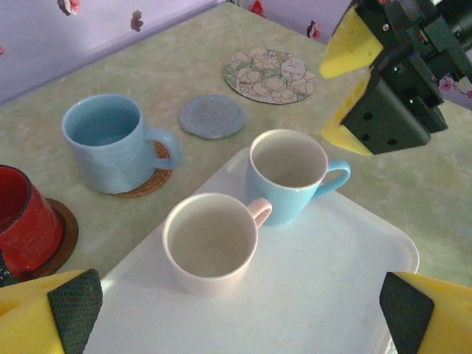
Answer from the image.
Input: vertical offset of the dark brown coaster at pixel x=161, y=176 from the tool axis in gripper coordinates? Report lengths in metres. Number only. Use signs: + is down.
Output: 0.122
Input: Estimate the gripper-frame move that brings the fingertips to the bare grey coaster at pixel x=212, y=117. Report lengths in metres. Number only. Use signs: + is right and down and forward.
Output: [-0.048, 0.075, 0.393]
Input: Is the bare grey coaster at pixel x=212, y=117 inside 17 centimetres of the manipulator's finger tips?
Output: no
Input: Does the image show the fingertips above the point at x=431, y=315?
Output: yes
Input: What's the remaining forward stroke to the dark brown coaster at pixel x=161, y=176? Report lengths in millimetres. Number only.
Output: 278
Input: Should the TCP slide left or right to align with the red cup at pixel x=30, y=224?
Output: left
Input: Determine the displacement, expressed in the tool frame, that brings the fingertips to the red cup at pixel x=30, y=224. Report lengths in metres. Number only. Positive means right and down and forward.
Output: [-0.194, 0.096, 0.138]
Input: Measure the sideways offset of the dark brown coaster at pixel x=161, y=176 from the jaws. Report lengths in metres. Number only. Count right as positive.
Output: -0.110
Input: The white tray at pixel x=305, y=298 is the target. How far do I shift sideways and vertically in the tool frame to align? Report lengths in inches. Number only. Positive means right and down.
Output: [2.9, 7.9]
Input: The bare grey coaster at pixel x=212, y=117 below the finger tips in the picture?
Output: no
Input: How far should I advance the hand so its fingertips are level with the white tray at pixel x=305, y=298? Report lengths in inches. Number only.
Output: 5.7
